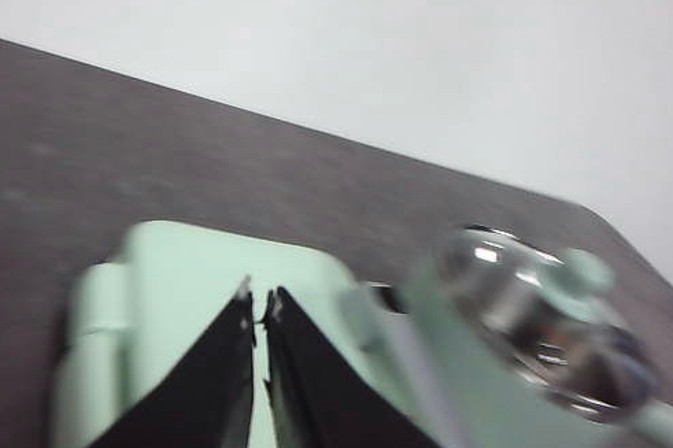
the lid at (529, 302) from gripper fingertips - 325 millimetres
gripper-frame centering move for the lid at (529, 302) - right 168 millimetres, then down 152 millimetres
